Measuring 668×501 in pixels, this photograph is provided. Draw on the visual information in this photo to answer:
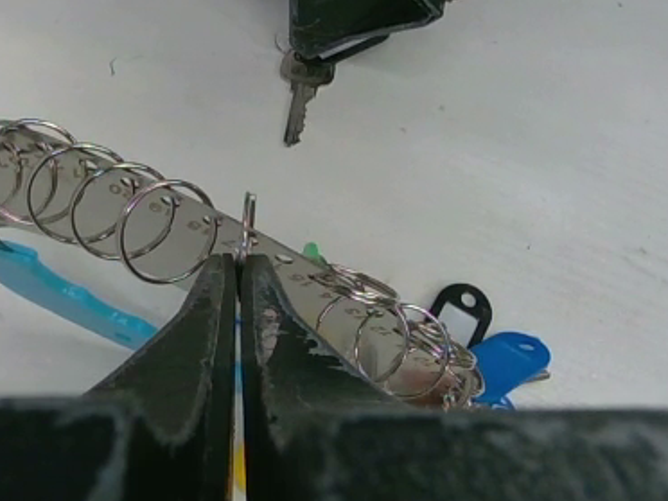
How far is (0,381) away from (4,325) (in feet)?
0.07

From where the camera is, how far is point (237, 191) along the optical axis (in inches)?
11.52

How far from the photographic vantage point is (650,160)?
311 millimetres

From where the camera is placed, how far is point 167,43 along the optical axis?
31.7 cm

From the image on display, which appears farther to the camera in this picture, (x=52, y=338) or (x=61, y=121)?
(x=61, y=121)

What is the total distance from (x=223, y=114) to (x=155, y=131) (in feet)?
0.10

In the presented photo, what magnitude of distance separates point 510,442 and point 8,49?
0.34 meters

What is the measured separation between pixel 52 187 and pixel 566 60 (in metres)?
0.26

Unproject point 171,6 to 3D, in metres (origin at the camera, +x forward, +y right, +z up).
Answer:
(0.325, -0.079, 0.119)

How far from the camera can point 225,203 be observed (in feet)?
0.95

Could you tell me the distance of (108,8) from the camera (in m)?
0.32

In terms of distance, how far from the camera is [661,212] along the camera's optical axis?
303mm

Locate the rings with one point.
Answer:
[60, 191]

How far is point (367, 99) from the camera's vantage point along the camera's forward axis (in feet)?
1.03

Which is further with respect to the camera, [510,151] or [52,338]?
[510,151]

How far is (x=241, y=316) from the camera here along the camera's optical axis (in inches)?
4.36

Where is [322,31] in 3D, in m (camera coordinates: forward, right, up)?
(0.283, -0.005, 0.090)

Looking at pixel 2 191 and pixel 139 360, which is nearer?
pixel 139 360
